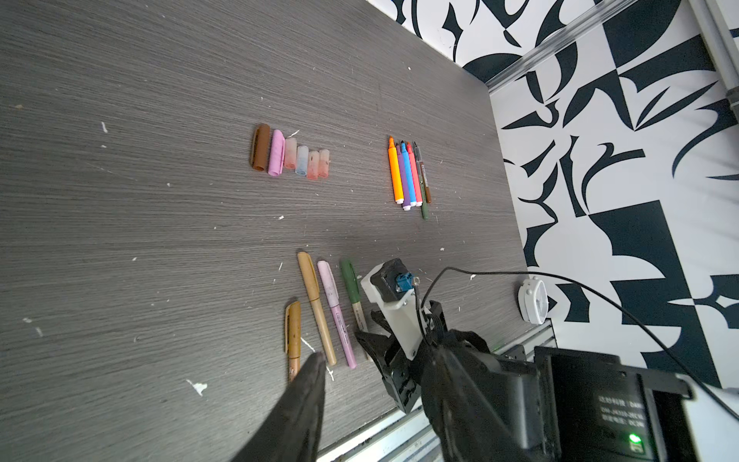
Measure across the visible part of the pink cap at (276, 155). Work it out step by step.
Actual size ≈ 6.0 cm
Edges: (274, 176), (280, 130)
Apparent size = sqrt((280 - 274)^2 + (176 - 130)^2) = 46 px
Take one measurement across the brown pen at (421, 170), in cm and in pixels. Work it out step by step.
Actual size ≈ 12.2 cm
Edges: (415, 142), (429, 203)
Apparent size = sqrt((429 - 415)^2 + (203 - 142)^2) = 63 px
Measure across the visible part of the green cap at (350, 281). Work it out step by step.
Actual size ≈ 6.1 cm
Edges: (343, 258), (357, 301)
Apparent size = sqrt((357 - 343)^2 + (301 - 258)^2) = 45 px
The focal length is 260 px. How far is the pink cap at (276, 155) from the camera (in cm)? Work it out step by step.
Depth = focal length * actual size / apparent size = 260 * 6.0 / 46 = 33.9 cm
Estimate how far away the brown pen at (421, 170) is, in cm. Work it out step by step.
Depth = focal length * actual size / apparent size = 260 * 12.2 / 63 = 50.3 cm
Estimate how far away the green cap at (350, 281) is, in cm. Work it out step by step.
Depth = focal length * actual size / apparent size = 260 * 6.1 / 45 = 35.2 cm
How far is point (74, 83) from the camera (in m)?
0.238
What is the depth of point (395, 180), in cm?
46.6
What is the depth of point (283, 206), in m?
0.336
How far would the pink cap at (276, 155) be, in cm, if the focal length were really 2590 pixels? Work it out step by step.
Depth = focal length * actual size / apparent size = 2590 * 6.0 / 46 = 337.8 cm
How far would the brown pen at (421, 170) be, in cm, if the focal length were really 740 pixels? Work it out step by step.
Depth = focal length * actual size / apparent size = 740 * 12.2 / 63 = 143.3 cm
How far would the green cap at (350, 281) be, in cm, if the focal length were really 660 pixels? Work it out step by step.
Depth = focal length * actual size / apparent size = 660 * 6.1 / 45 = 89.5 cm
